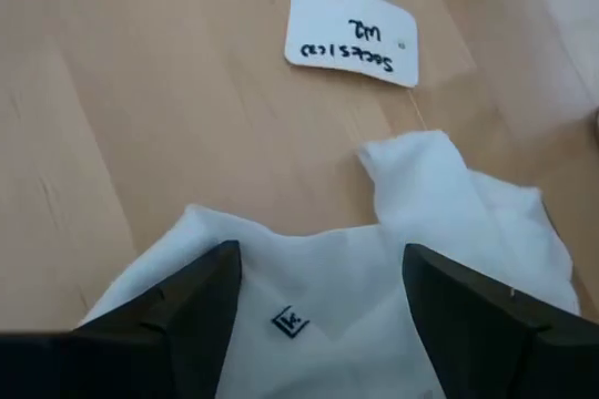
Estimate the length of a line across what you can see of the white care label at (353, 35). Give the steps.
Actual size ≈ 5.1 cm
Opposite edges: (288, 22), (418, 48)
Apparent size = sqrt((418 - 288)^2 + (48 - 22)^2) = 133 px
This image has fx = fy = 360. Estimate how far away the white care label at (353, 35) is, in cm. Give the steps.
Depth = focal length * actual size / apparent size = 360 * 5.1 / 133 = 13.8 cm
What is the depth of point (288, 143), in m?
0.12
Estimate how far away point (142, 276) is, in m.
0.09
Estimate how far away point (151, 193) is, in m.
0.11
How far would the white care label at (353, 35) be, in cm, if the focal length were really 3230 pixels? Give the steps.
Depth = focal length * actual size / apparent size = 3230 * 5.1 / 133 = 123.9 cm
